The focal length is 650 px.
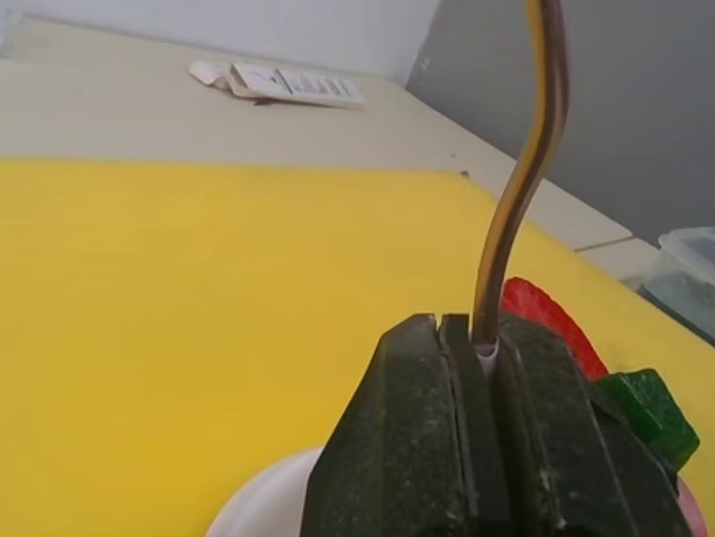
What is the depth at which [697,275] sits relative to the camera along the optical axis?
43.1cm

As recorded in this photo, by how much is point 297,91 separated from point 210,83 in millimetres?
84

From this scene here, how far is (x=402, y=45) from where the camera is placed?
0.850 m

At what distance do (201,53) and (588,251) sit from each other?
0.398 m

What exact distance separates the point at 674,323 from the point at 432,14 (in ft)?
1.882

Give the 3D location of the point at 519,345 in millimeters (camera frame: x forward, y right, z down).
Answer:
(75, 19, 9)

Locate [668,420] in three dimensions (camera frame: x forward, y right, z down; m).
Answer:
(0.112, 0.055, 0.027)

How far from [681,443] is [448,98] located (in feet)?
2.612

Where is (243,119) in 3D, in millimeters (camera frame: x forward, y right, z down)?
(503, -86, -113)

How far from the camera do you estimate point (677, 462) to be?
111 mm

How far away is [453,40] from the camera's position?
0.844 metres

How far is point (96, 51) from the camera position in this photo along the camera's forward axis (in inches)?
20.16

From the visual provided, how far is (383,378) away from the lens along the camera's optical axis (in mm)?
70

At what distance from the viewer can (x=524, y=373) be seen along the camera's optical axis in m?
0.070

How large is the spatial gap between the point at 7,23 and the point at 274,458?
373mm

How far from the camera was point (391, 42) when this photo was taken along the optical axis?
83.3 cm

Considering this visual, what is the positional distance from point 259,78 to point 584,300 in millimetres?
339

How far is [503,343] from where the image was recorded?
2.99 inches
